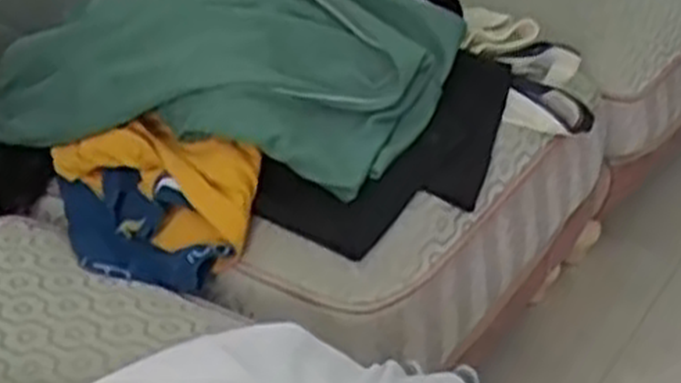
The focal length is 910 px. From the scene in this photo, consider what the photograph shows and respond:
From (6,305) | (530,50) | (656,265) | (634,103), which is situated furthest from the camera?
(656,265)

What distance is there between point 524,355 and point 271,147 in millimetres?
492

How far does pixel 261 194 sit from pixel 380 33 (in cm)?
20.3

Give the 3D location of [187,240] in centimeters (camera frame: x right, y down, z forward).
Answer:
(-14.2, 4.6, 86.7)

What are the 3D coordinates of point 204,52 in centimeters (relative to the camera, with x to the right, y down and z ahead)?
(-12.8, -13.2, 87.8)

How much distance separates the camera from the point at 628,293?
4.196 ft

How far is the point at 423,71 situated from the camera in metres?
0.918

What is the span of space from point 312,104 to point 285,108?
3.4cm

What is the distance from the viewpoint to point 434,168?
2.960 ft

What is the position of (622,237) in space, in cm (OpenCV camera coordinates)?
(41.3, 6.8, 131.6)

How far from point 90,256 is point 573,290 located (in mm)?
697

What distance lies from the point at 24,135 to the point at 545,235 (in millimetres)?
580

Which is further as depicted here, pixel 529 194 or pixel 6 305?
pixel 529 194

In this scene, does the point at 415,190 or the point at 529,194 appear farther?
the point at 529,194

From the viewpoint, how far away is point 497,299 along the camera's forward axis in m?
0.975

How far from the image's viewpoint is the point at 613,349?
47.93 inches

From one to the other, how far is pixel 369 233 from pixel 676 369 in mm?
607

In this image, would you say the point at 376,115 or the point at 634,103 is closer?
the point at 376,115

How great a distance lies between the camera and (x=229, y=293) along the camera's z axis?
2.849 feet

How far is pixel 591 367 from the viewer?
3.902ft

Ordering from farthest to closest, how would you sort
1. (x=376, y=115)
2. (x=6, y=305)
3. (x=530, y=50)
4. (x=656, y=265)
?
1. (x=656, y=265)
2. (x=530, y=50)
3. (x=376, y=115)
4. (x=6, y=305)

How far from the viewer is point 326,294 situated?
32.78 inches

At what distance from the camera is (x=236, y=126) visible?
0.869m
